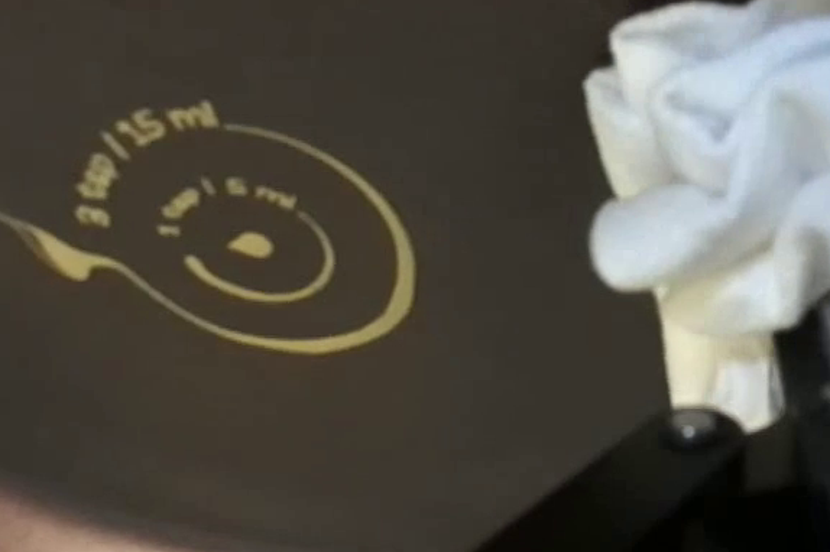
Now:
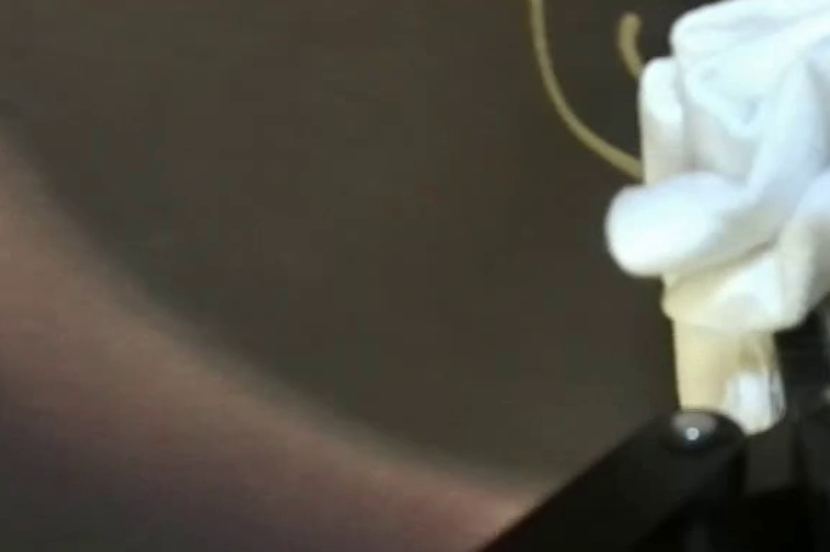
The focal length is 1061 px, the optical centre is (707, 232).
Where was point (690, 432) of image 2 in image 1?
on the gripper
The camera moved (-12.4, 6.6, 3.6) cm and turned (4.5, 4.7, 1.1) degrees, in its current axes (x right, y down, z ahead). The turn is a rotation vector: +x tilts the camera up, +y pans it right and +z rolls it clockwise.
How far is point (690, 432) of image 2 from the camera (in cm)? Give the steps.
In image 1: it moves with the camera, so can't triangulate
Depth ≈ 11.8 cm
